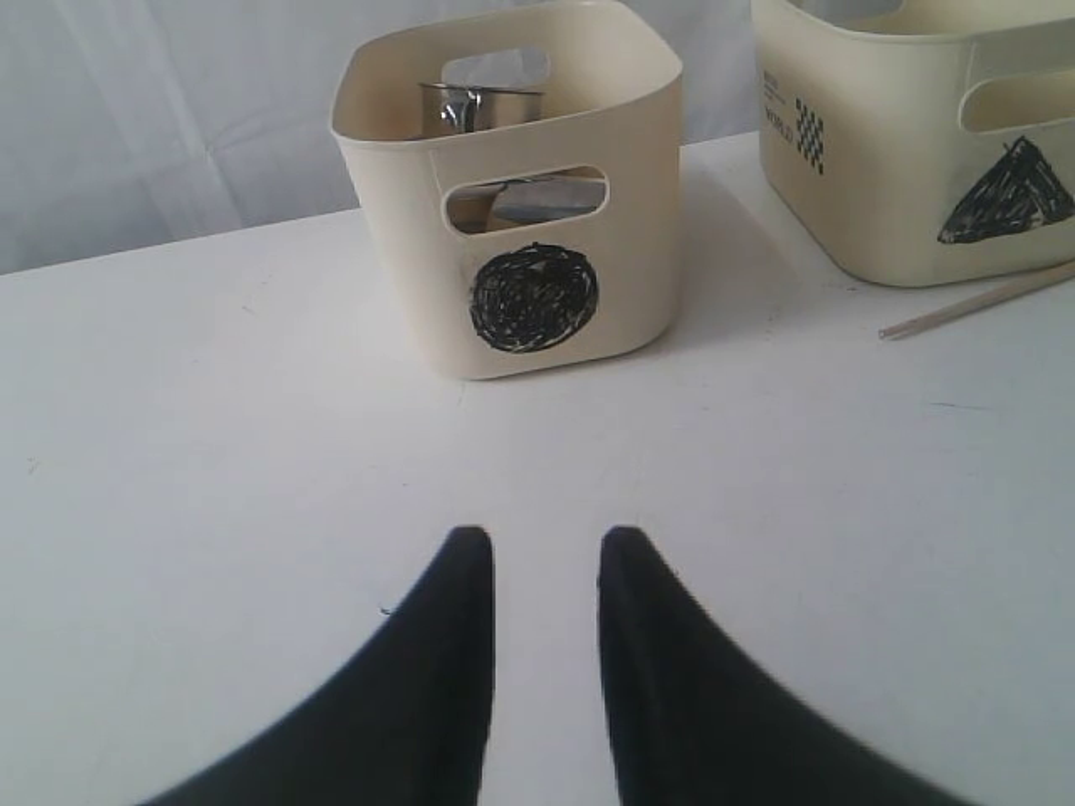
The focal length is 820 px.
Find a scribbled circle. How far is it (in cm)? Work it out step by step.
Location: (534, 293)
Edge pixels: (472, 319), (594, 278)
Size in the image = sqrt((594 - 472)^2 + (319 - 278)^2) = 129 px
True size: about 6.9 cm
Depth = focal length * true size / size in the image = 820 * 6.9 / 129 = 43.9 cm
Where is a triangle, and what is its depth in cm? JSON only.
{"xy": [1020, 197], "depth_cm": 44.5}
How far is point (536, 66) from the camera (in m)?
0.637
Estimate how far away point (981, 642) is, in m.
0.294
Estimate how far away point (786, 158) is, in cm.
56.4
